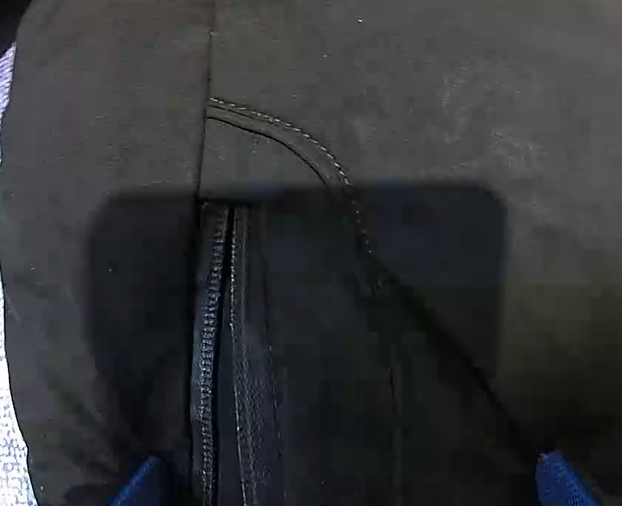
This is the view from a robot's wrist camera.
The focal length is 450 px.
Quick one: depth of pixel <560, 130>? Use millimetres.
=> 121 millimeters
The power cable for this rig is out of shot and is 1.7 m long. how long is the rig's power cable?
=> The power cable is 1.7 m long.
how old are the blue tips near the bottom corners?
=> Can't tell their age from a photo.
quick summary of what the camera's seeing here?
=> Close-up of a dark fabric item with stitched seams and a zip, with a shadow across it and two blue gripper tips at the bottom edge.
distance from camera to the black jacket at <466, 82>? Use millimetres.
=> 125 millimeters
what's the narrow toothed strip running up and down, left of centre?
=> a zipper
